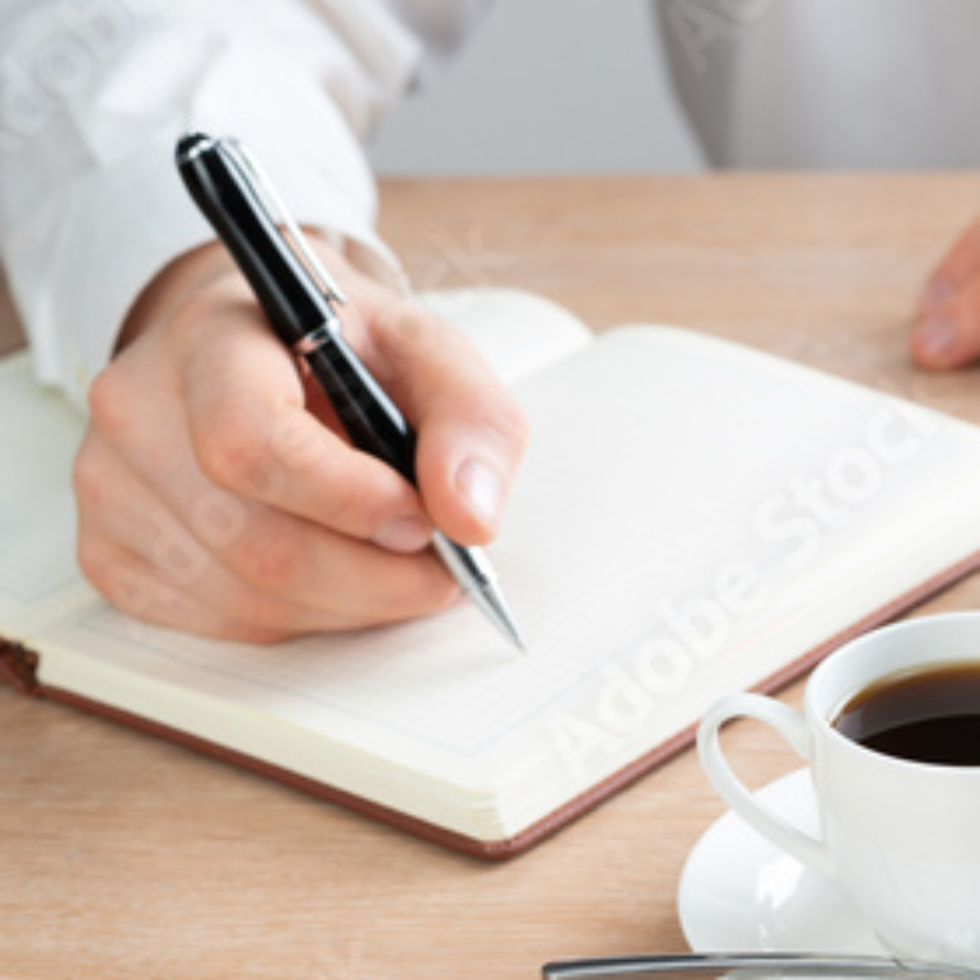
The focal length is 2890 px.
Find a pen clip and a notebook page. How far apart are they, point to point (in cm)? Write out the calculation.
Pen clip: at (281, 218), depth: about 66.5 cm
Notebook page: at (600, 582), depth: about 66.8 cm
Gap in the image plane: about 11.1 cm
Depth gap = 66.8 - 66.5 = 0.3 cm
Total distance = sqrt(gap in the image plane^2 + depth gap^2) = sqrt(11.1^2 + 0.3^2) = 11.1 cm
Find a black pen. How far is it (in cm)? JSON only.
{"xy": [316, 327], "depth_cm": 65.6}
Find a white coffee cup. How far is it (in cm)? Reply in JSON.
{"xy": [964, 817], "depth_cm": 51.5}
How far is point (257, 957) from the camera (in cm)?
57.1
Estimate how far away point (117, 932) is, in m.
0.581
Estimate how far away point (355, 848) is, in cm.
60.5
